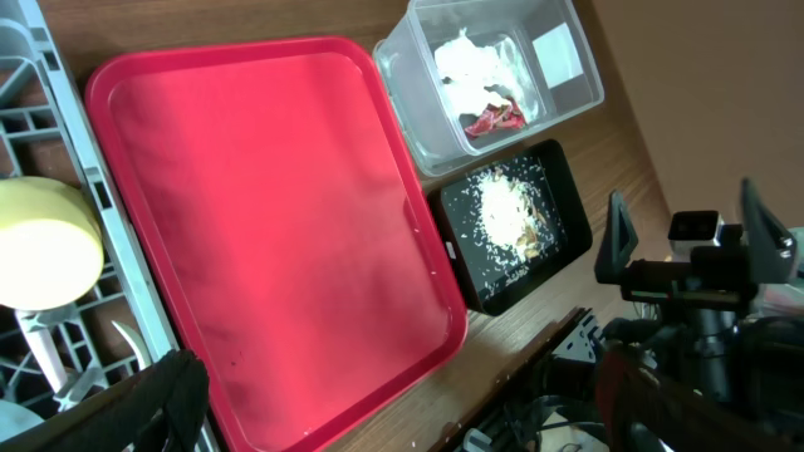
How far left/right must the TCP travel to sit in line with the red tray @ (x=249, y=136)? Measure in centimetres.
Left by 15.6 centimeters.
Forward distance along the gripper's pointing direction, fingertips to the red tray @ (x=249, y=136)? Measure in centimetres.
Approximately 34.1 centimeters.
